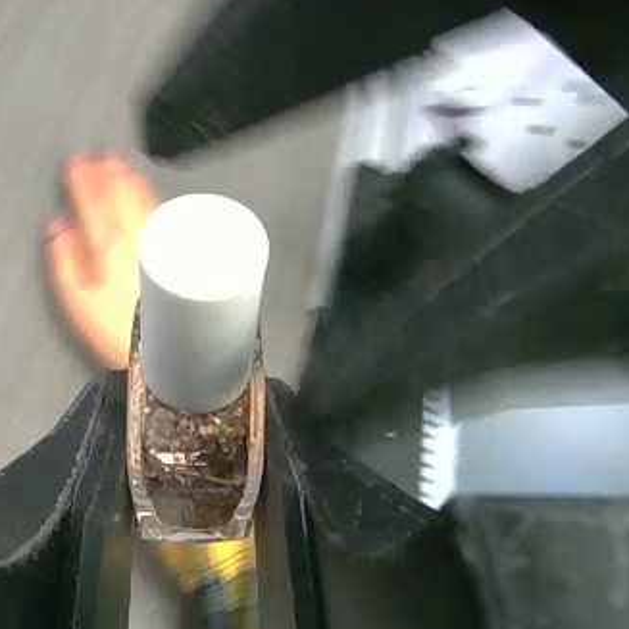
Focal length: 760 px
Measuring sideways from the nail polish bottle at <197, 395>, which edge of the frame, right or left, could a ruler reach only in the longest distance?
(A) right
(B) left
=> A
Starting from the centre of the picture, which direction leads toward the white cap at <201, 241>, left or right?
(A) right
(B) left
=> B
Which side of the image centre is crowded by the nail polish bottle at <197, 395>, right or left?
(A) right
(B) left
=> B
Would it be wrong to say the white cap at <201, 241> is in the left half of the picture?
(A) no
(B) yes
=> A
